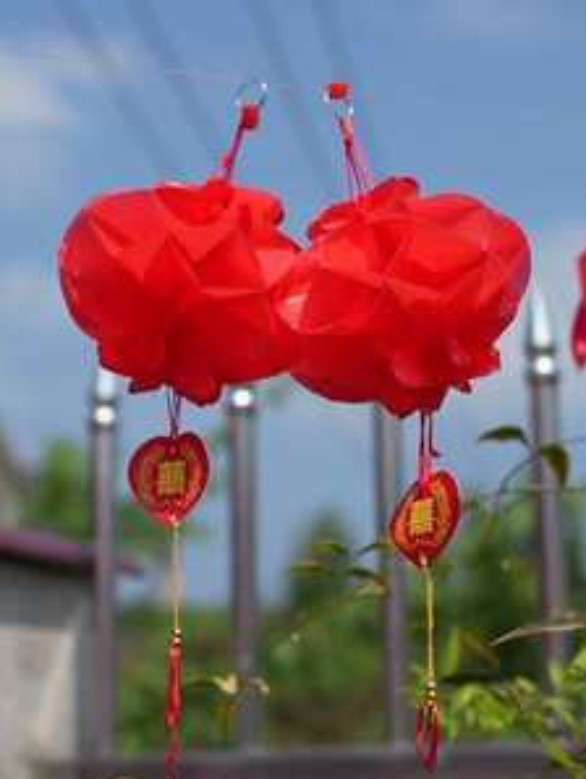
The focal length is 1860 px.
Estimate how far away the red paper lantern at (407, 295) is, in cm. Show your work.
Edge pixels: (284, 292), (526, 292)
True size ≈ 23.4 cm
Apparent size = 526 - 284 = 242 px
Distance = focal length · true size / apparent size = 1860 · 23.4 / 242 = 179.9 cm
